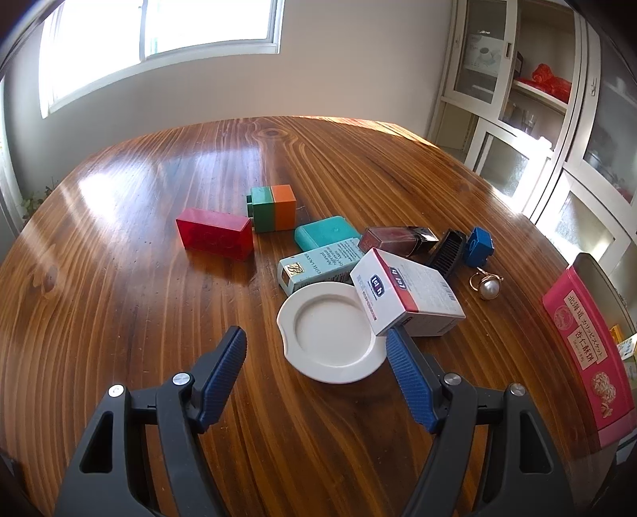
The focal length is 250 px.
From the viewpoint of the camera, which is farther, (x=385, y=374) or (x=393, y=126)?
(x=393, y=126)

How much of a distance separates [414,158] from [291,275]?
42.1cm

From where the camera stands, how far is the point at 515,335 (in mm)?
159

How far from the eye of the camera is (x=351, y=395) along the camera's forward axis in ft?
0.415

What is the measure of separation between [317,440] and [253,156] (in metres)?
0.373

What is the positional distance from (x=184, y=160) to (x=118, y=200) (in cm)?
13.5

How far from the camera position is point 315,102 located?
3.333 feet

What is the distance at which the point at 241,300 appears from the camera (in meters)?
0.166

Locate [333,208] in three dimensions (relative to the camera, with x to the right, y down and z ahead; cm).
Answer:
(2.0, -6.1, 25.8)

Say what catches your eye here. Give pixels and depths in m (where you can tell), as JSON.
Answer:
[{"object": "white saucer", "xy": [329, 334], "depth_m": 0.134}, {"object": "white medicine box", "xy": [405, 294], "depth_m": 0.118}, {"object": "pink tin", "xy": [584, 346]}]

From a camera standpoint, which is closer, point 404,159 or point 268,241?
point 268,241

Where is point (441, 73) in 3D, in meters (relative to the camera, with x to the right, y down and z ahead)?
(0.760, -1.151, 0.971)

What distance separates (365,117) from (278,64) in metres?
0.549

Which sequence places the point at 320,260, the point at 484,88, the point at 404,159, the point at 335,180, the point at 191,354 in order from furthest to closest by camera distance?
the point at 484,88
the point at 404,159
the point at 335,180
the point at 320,260
the point at 191,354

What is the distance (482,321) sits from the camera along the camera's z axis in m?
0.169

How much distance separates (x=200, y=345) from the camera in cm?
13.7

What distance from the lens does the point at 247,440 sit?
102mm

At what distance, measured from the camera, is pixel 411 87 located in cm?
103.4
